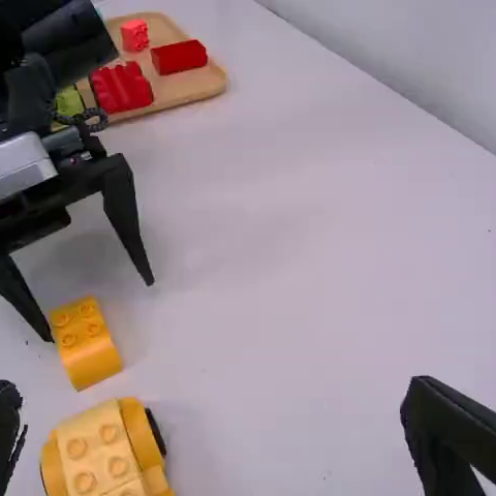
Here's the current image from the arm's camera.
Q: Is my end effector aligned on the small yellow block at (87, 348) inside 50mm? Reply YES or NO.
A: NO.
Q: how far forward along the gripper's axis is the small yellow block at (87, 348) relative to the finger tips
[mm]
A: Approximately 126mm.
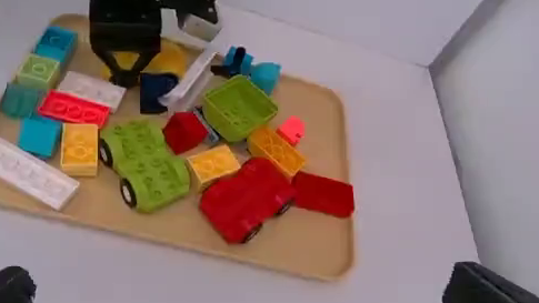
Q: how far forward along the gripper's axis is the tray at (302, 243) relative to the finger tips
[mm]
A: Approximately 274mm.
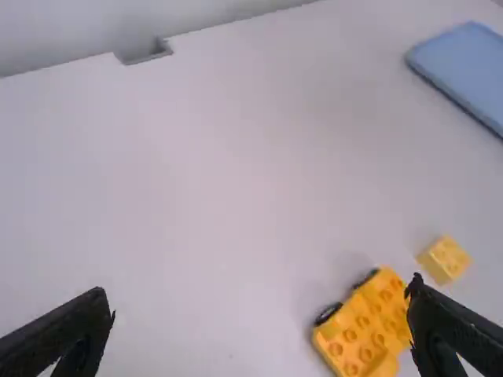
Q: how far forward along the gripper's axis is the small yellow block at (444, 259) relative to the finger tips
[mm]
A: Approximately 157mm.
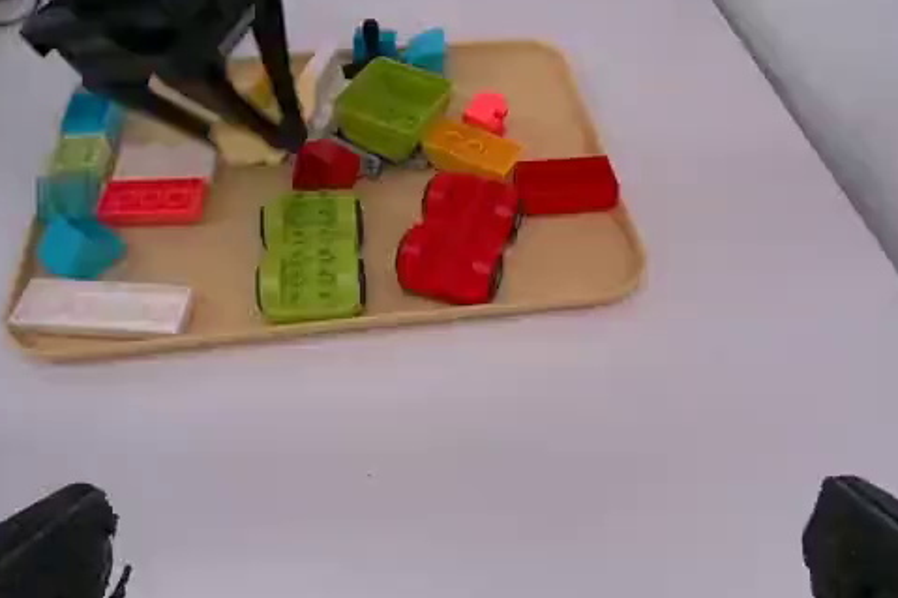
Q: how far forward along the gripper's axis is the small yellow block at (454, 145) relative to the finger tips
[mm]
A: Approximately 410mm.
